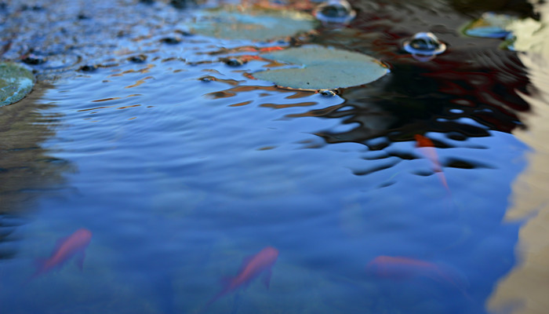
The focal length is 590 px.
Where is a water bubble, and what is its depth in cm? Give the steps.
Pixel: (424, 45)
Edges: (403, 43), (445, 45)
Size in pixels = sqrt((445 - 403)^2 + (45 - 43)^2) = 42 px
Real size: about 5.2 cm
Depth = focal length * real size / size in pixels = 590 * 5.2 / 42 = 73.0 cm
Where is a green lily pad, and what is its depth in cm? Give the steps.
Pixel: (321, 69)
Edges: (252, 74), (387, 69)
Size in pixels = sqrt((387 - 252)^2 + (74 - 69)^2) = 135 px
Real size: about 14.7 cm
Depth = focal length * real size / size in pixels = 590 * 14.7 / 135 = 64.2 cm
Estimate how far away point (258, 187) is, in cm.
48.8
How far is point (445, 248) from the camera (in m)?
0.44
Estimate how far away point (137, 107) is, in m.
0.58
